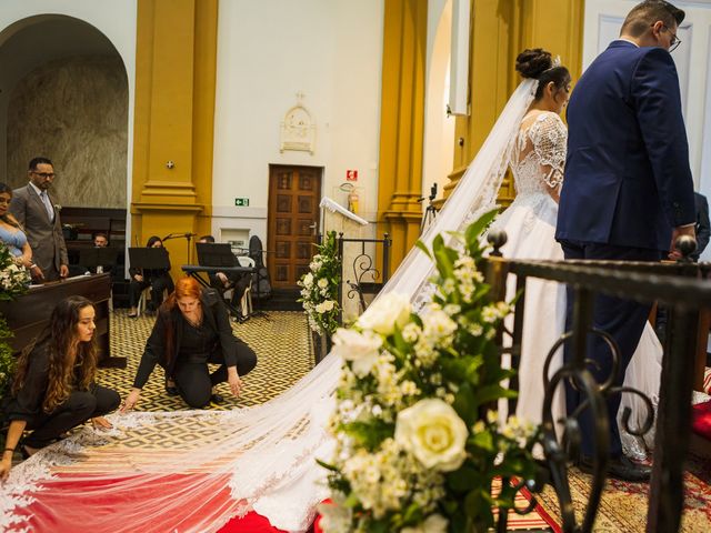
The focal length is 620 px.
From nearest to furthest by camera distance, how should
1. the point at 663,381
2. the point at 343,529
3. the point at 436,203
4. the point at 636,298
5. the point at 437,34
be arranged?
the point at 636,298 < the point at 343,529 < the point at 663,381 < the point at 436,203 < the point at 437,34

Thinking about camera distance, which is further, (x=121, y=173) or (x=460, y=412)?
(x=121, y=173)

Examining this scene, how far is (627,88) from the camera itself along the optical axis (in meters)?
2.35

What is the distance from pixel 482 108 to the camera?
5.95 meters

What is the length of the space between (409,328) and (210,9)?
10.6 meters

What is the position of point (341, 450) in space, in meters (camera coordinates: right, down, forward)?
(-0.03, 0.36, 1.21)

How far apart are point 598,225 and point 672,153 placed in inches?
14.3

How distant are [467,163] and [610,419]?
4.16 m

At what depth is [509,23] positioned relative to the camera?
561 centimetres

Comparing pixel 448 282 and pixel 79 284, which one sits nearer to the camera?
pixel 448 282

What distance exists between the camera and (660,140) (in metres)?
2.24

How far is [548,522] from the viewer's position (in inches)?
83.3

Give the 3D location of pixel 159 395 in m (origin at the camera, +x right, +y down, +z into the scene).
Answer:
(-1.42, 0.94, 4.46)

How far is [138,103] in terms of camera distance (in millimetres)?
10195

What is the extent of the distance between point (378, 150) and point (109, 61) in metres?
6.38

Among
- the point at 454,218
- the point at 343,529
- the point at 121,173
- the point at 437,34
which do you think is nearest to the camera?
the point at 343,529

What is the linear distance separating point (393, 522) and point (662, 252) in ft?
6.12

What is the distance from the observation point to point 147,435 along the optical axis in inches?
136

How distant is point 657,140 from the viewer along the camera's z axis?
2.25m

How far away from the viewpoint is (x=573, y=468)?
2572mm

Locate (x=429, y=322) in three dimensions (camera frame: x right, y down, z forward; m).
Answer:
(0.14, 0.11, 1.18)

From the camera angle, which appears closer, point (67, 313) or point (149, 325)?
point (67, 313)

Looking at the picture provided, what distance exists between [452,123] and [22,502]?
8.80m
